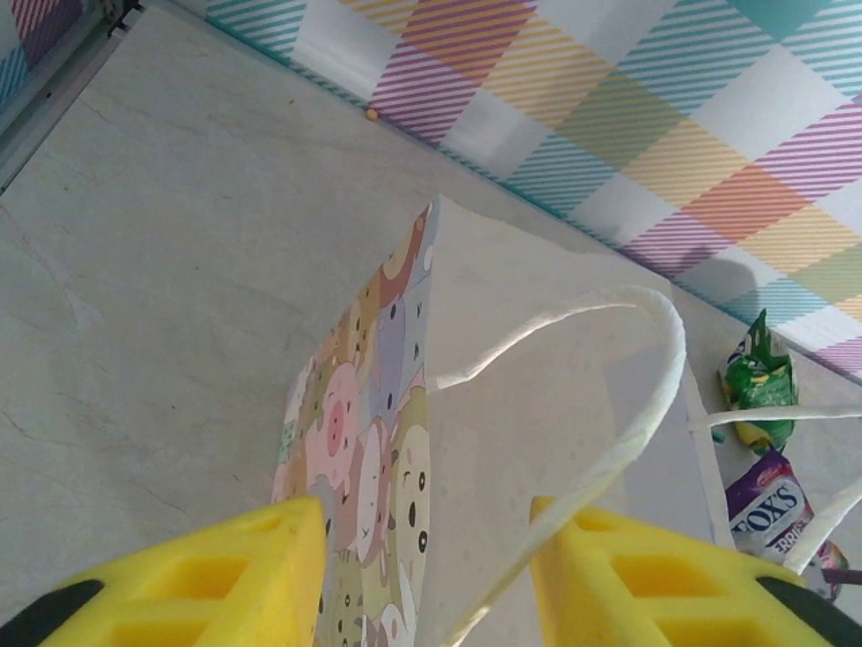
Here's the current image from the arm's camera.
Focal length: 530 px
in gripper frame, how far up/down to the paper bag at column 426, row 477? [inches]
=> 1.5 down
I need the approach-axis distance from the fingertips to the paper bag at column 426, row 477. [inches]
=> 2.1
